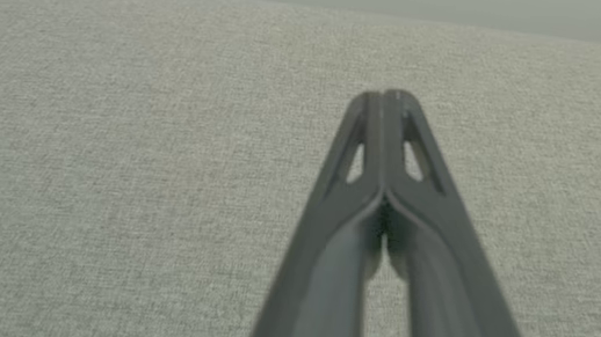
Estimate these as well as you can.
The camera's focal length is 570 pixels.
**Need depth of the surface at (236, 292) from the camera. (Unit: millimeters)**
Approx. 243 millimeters

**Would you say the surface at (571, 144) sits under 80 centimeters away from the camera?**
Yes

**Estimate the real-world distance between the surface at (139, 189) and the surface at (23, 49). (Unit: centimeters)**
Approx. 15.2 centimeters

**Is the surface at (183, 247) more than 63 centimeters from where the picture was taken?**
No

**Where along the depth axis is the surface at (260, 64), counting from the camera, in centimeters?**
Approx. 36.0 centimeters

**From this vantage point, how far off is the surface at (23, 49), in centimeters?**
Approx. 36.0 centimeters

